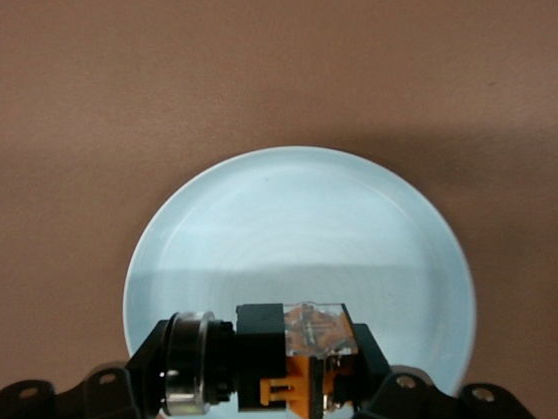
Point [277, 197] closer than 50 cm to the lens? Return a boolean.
True
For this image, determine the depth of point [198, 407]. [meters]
0.125
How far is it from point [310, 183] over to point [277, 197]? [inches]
0.7
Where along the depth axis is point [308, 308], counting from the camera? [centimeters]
14.9
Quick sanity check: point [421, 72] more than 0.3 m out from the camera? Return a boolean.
False
